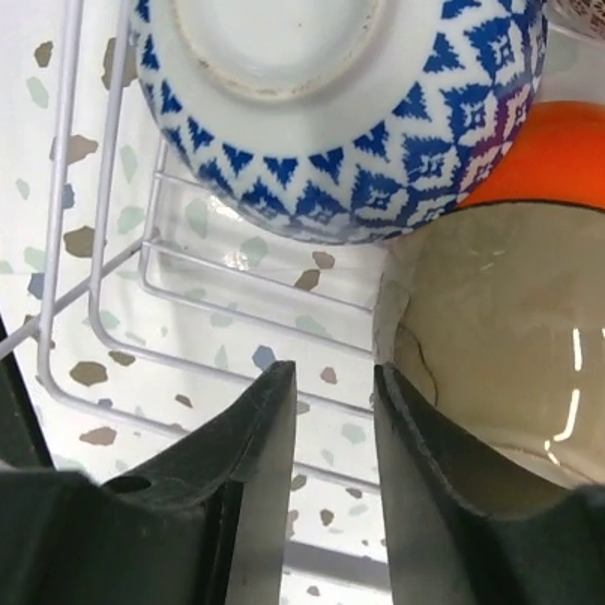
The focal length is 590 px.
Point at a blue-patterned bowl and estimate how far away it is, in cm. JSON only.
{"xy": [341, 80], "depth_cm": 12.6}
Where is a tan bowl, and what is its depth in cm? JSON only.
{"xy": [557, 328], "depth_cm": 14.8}
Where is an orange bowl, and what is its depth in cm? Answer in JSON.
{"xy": [581, 152], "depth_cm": 16.8}
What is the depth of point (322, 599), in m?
0.367
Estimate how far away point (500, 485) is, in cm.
7.3
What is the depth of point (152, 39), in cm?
14.1
